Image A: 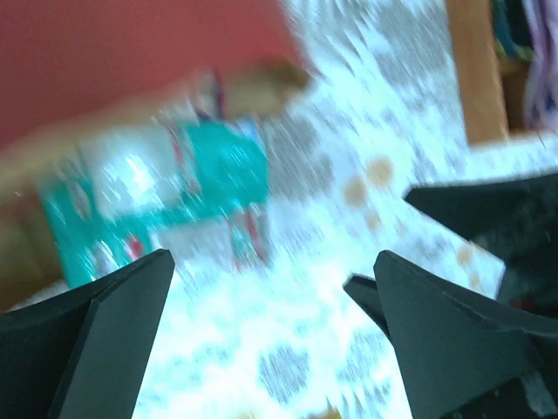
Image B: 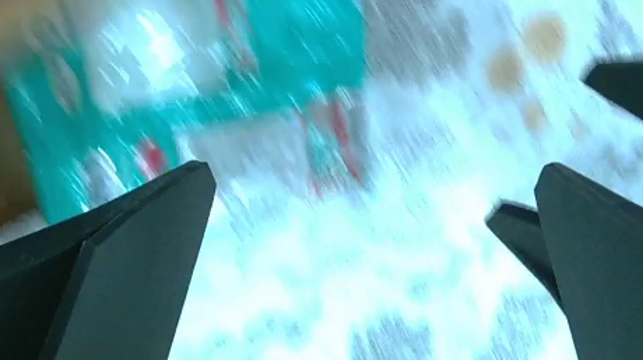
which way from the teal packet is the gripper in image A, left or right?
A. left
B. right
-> B. right
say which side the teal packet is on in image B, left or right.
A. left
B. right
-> A. left
